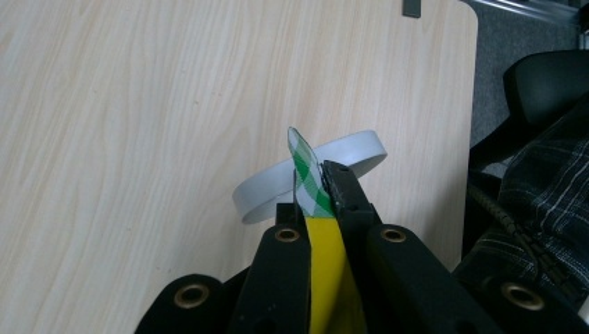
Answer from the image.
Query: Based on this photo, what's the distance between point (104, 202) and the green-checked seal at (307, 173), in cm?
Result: 25.7
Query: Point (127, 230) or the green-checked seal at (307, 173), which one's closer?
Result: green-checked seal at (307, 173)
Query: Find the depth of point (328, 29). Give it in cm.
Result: 33.3
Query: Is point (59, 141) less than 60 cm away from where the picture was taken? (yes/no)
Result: Yes.
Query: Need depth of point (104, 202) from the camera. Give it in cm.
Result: 27.5
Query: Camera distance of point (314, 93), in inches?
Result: 12.5
